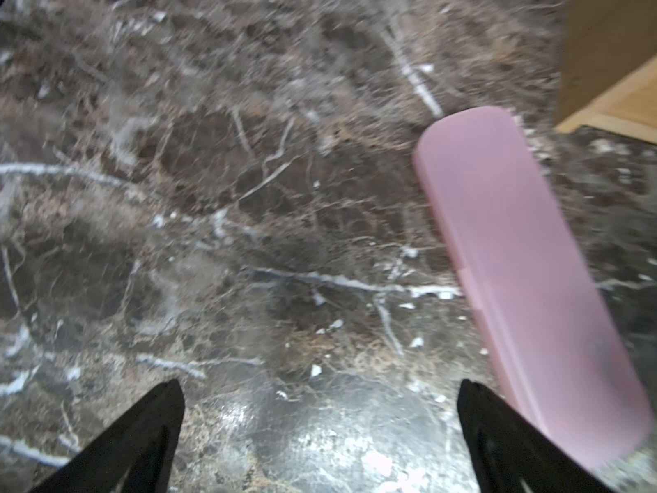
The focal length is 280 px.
**Question:** How wide do my fingers need to spread to hold the outer pink case?
**Answer:** About 0.076 meters

**Question:** How far is the outer pink case from me, looking through this camera?
**Answer:** About 0.161 meters

